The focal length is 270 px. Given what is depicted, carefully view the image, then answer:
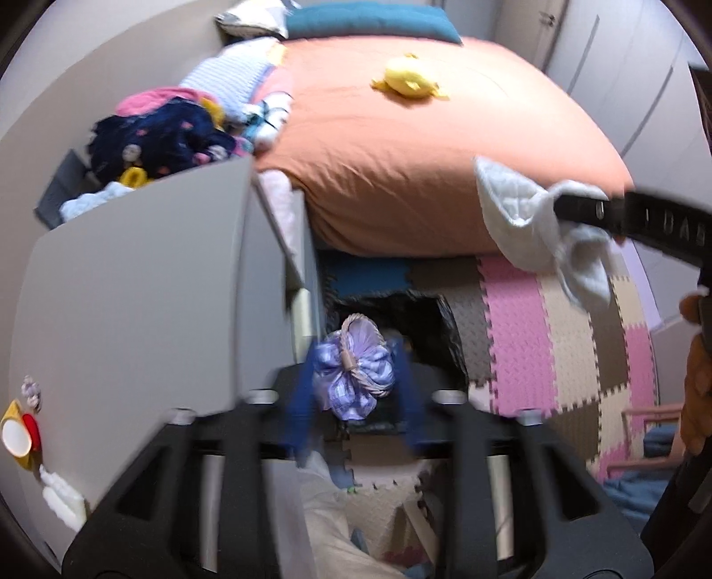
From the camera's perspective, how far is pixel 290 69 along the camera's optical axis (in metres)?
0.887

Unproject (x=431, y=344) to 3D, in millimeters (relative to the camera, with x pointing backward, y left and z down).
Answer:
(-760, -212, 173)

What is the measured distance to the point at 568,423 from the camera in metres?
0.748

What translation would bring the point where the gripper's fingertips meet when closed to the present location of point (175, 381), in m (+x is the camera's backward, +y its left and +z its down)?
(-0.025, 0.131, 0.035)

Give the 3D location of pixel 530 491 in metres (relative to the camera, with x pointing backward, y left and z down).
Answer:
(-0.042, -0.042, 0.050)

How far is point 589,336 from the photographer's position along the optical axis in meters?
0.884

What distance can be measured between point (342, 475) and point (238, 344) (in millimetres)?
787

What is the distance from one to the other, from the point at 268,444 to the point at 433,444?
46 millimetres

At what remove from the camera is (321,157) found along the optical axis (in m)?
0.633

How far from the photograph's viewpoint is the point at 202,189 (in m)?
0.228

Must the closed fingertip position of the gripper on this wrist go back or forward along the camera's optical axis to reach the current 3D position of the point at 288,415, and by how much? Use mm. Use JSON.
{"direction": "back", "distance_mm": 56}

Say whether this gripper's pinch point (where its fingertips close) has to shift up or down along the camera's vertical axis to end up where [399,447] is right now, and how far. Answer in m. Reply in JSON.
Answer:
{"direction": "down", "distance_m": 0.490}

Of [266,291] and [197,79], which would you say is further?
[197,79]

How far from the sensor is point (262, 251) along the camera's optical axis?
0.281 metres

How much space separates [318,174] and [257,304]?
0.484 metres

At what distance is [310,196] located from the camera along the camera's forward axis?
2.180 ft

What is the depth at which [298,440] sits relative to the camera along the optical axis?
0.068 metres

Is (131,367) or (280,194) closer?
(131,367)

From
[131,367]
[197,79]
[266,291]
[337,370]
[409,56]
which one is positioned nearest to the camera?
[337,370]

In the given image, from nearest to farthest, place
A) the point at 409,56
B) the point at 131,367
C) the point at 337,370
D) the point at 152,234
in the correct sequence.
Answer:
the point at 337,370 → the point at 131,367 → the point at 152,234 → the point at 409,56

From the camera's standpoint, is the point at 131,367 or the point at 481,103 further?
the point at 481,103

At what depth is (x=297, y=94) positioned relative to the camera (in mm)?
769

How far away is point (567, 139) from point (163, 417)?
135.8 centimetres

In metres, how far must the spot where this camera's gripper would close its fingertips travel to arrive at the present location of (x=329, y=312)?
0.607

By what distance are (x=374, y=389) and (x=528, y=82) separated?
1.673m

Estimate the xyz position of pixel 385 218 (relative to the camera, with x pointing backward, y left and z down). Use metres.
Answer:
(-0.759, -0.076, -0.186)

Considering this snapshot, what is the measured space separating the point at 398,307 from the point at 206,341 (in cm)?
64.8
